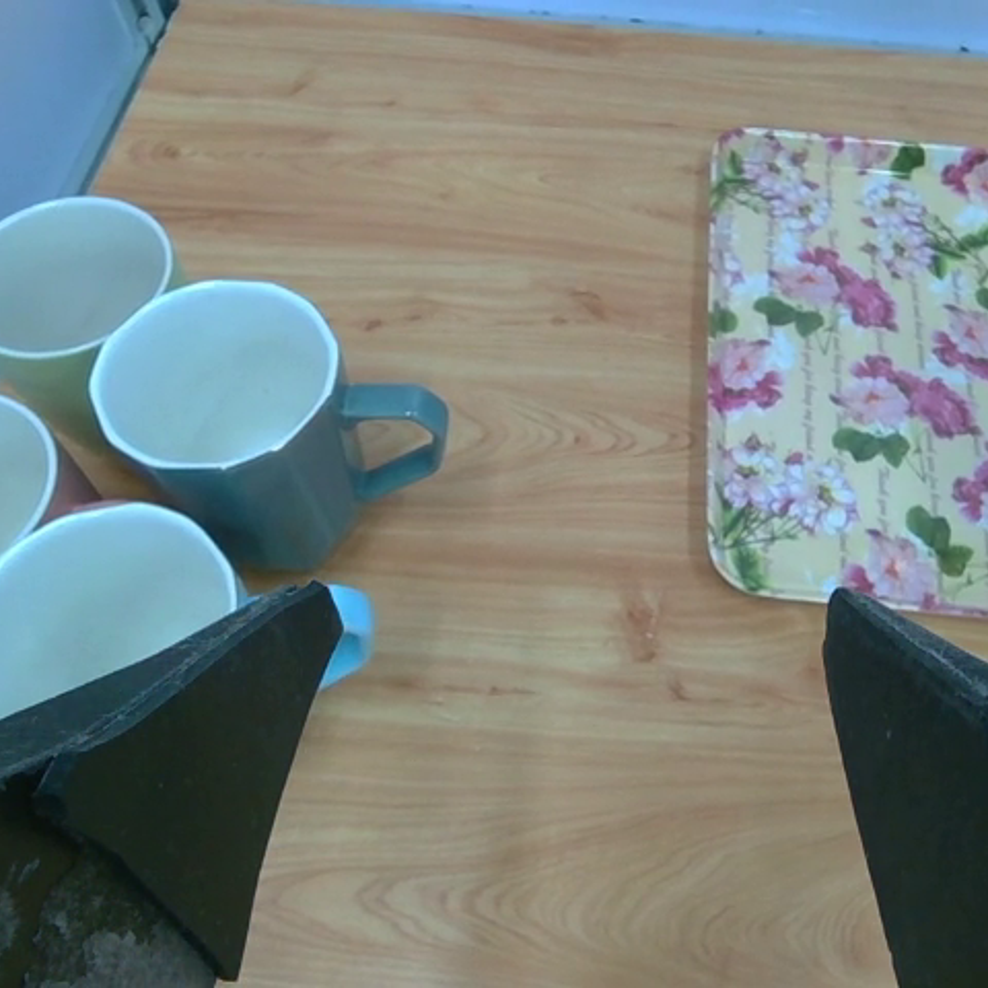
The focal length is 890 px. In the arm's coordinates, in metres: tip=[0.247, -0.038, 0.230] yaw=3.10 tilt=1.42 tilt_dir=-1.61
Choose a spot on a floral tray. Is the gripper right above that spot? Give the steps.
Floral tray: pixel (939, 482)
Spot straight below the gripper: (558, 841)
Error right in the image ~ 0.177 m
Error up in the image ~ 0.163 m
Image right, in the arm's axes = (cos(yaw), sin(yaw)) = (cos(3.10), sin(3.10)) = (-0.999, 0.042)
Image up, in the arm's axes = (-sin(yaw), cos(yaw)) = (-0.042, -0.999)
Move = error right * image right + error up * image up = 0.177 * (-0.999, 0.042) + 0.163 * (-0.042, -0.999) = (-0.184, -0.155) m
New position = tip + move = (0.247, -0.038) + (-0.184, -0.155) = (0.063, -0.193) m
Length of the move = sqrt((-0.184)**2 + (-0.155)**2) = 0.241 m
Lined up (within 0.02 m)? 0.241 >= 0.02, so no
